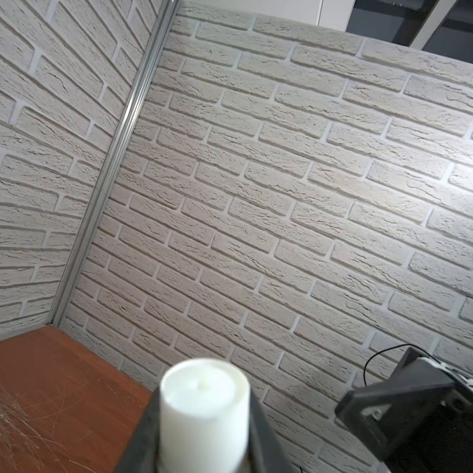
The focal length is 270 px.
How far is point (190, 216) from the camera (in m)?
0.712
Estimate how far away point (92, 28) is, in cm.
56.4
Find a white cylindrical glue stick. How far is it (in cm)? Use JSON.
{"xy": [203, 432], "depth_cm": 6.3}
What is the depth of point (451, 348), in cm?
56.7
